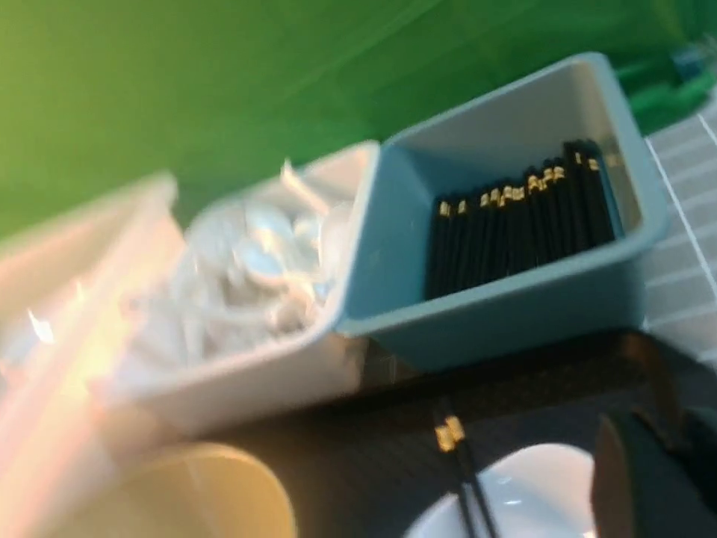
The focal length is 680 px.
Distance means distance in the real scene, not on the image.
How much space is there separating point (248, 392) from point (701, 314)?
0.325m

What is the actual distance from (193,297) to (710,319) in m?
0.440

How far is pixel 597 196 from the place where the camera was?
1.818 feet

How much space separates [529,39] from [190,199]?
398 mm

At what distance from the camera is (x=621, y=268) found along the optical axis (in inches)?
15.33

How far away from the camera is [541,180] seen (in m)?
0.622

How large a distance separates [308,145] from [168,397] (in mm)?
306

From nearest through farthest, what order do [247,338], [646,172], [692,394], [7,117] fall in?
1. [692,394]
2. [646,172]
3. [247,338]
4. [7,117]

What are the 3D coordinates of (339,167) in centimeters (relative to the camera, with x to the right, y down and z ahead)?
(-1.9, -10.3, 69.5)

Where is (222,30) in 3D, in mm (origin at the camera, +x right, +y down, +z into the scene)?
(-125, -222, 648)

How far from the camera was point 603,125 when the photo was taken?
1.937 ft

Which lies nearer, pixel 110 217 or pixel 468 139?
pixel 468 139

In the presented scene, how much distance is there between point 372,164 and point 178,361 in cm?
25.3

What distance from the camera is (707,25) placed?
58.4 centimetres

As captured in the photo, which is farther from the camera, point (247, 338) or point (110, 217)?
point (110, 217)

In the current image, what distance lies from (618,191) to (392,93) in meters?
0.241

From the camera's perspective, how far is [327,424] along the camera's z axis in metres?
0.525

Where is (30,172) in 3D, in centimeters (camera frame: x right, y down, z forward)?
(-36.0, -10.6, 78.1)

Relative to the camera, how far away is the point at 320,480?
1.589 ft

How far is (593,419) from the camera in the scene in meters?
0.406

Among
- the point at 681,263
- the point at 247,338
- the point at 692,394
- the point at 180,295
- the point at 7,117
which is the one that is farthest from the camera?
the point at 7,117

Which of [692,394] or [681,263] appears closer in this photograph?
[692,394]

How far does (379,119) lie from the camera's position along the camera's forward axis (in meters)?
0.679
